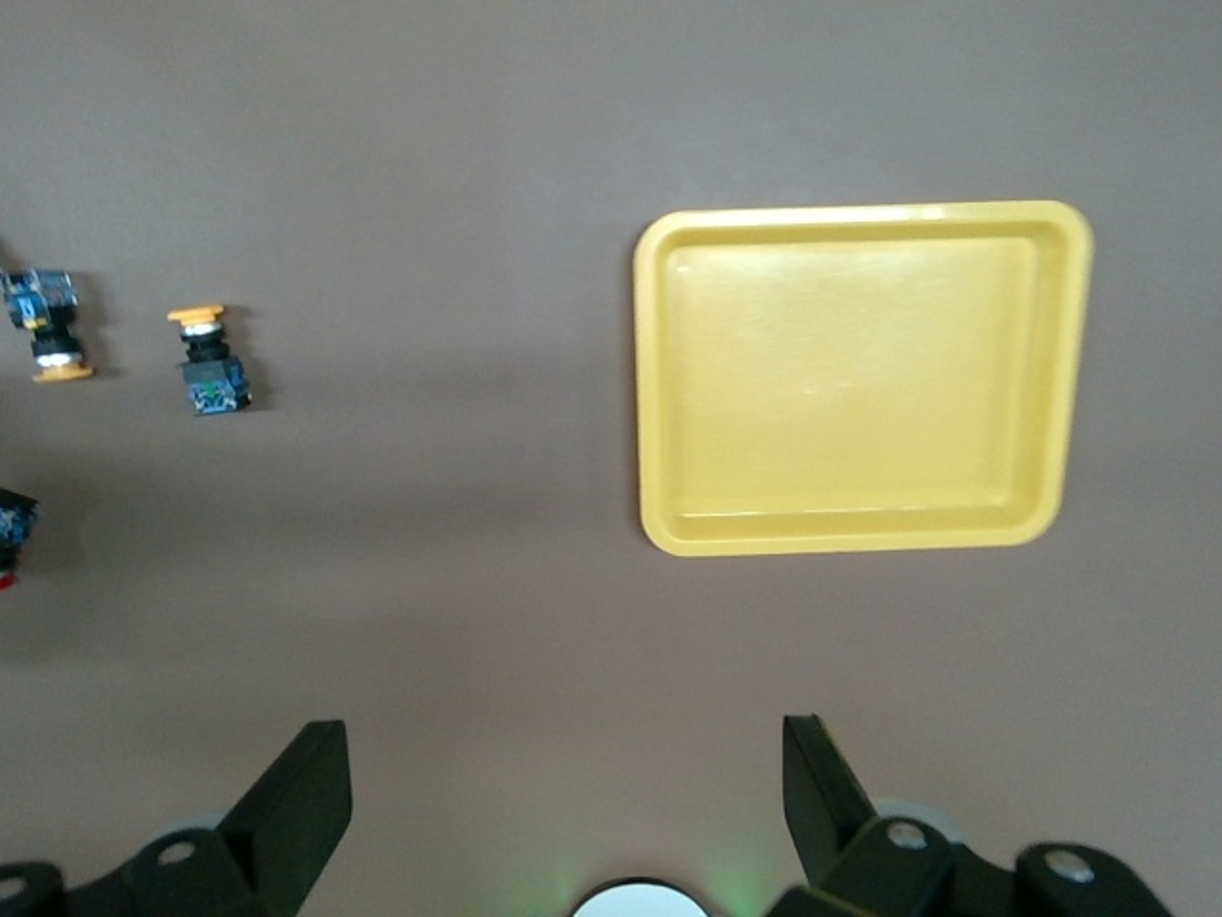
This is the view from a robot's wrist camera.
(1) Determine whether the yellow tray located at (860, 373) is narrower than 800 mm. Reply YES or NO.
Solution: YES
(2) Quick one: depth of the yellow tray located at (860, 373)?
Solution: 22.8 in
